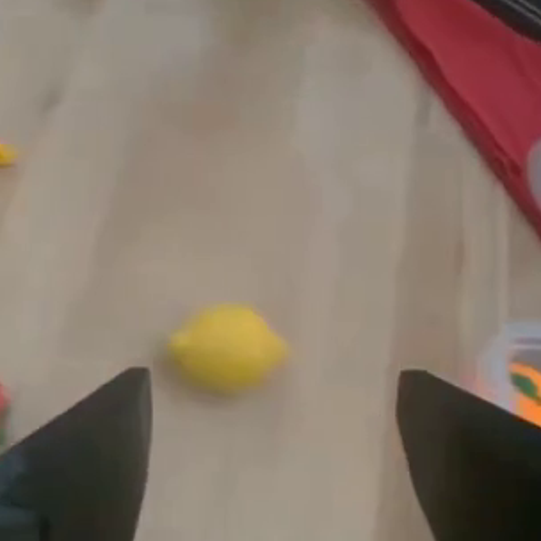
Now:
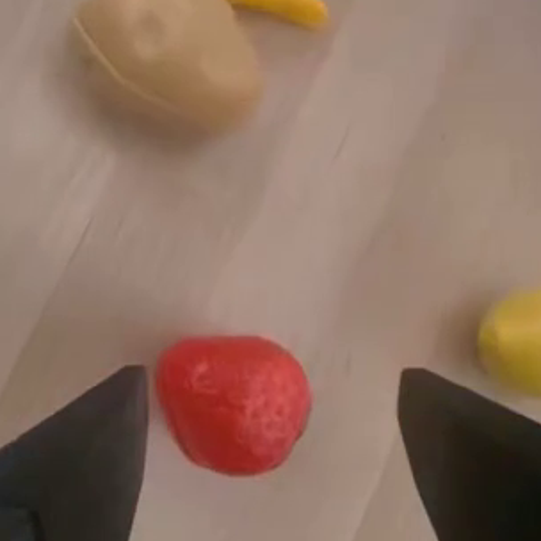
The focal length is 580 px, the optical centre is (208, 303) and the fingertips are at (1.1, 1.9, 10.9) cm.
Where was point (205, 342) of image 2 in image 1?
out of view
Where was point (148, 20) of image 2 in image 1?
out of view
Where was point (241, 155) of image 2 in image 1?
out of view
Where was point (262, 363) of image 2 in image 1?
out of view
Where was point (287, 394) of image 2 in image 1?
out of view
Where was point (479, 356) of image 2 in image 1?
[176, 366]
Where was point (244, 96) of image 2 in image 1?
out of view
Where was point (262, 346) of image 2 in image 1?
out of view
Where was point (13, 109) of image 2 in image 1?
out of view
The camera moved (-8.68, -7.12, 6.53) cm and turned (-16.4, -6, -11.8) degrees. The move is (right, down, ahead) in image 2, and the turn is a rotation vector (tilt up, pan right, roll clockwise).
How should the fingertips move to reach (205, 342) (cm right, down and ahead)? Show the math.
In image 1: out of view, so can't triangulate
Depth ≈ 16.8 cm
Right of the camera = (x - centre x) * depth / focal length = (205 - 208) * 16.8 / 580 = -0.1 cm
Down from the camera = (y - centre y) * depth / focal length = (342 - 303) * 16.8 / 580 = 1.1 cm
From the fingertips = (right, down, depth) - fingertips = (-0.1, 1.1, 16.8) - (1.1, 1.9, 10.9) = (-1.2, -0.8, 5.9) cm
If I closed now, would that point be between the fingertips? no
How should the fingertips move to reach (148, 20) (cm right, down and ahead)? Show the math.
In image 1: out of view, so can't triangulate
Depth ≈ 14.8 cm
Right of the camera = (x - centre x) * depth / focal length = (148 - 208) * 14.8 / 580 = -1.5 cm
Down from the camera = (y - centre y) * depth / focal length = (20 - 303) * 14.8 / 580 = -7.2 cm
From the fingertips = (right, down, depth) - fingertips = (-1.5, -7.2, 14.8) - (1.1, 1.9, 10.9) = (-2.6, -9.1, 3.9) cm
If I closed now, would that point be between the fingertips? no
